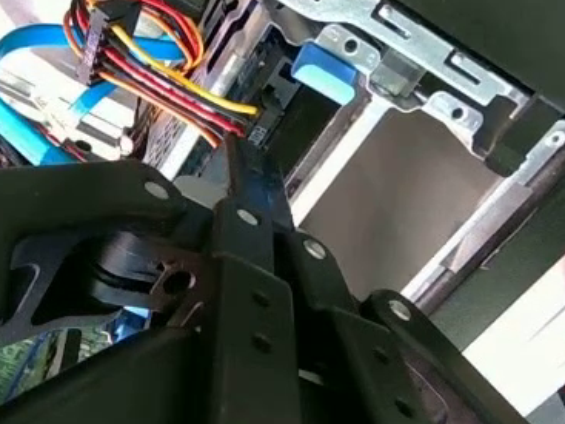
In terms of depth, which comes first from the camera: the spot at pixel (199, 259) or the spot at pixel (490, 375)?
The spot at pixel (199, 259) is nearer the lens.

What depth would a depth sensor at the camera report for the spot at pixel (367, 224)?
Close to 0.269 meters.

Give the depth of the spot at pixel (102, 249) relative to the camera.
The spot at pixel (102, 249) sits about 0.107 meters away.

